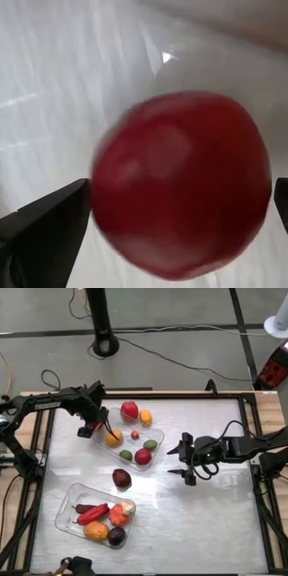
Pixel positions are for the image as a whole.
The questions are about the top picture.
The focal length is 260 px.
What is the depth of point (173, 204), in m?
0.086
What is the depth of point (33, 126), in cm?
15.6
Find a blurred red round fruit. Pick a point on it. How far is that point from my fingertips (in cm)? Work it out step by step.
Where the fingertips would meet: at (183, 191), depth ≈ 11.0 cm
Blurred red round fruit: at (181, 184), depth ≈ 8.5 cm
Ahead = object depth - fingertip depth = 8.5 - 11.0 = -2.5 cm
Right of the fingertips ≈ -0.3 cm
Down from the fingertips ≈ -0.7 cm
Straight-line distance = √(ahead² + right² + down²) = √((-2.5)² + (-0.3)² + (-0.7)²) = 2.6 cm
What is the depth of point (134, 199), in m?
0.089
